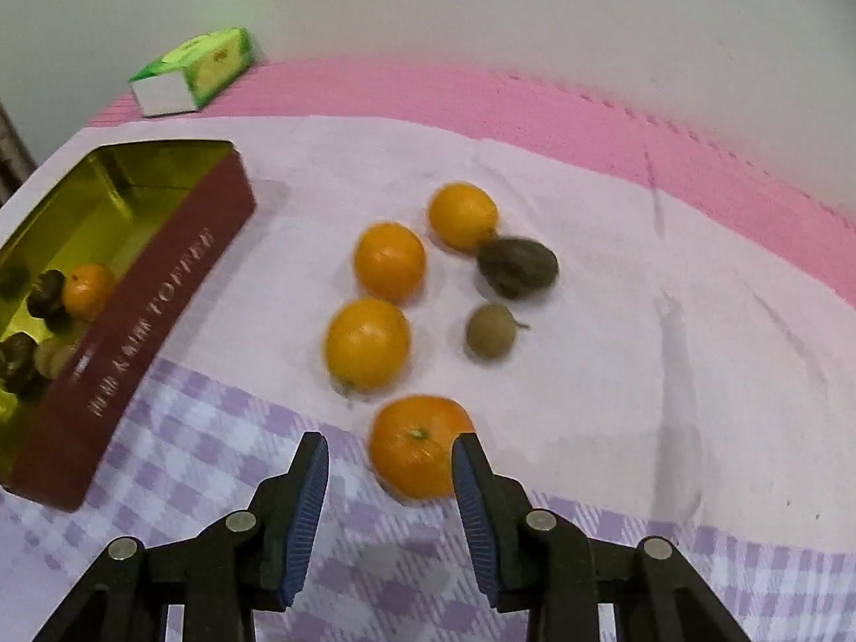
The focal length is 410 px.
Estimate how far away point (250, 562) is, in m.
0.069
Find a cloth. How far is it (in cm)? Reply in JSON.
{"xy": [693, 391], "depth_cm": 16.7}
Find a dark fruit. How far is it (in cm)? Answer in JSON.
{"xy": [517, 266], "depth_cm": 18.1}
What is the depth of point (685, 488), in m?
0.142
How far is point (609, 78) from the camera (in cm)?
30.5
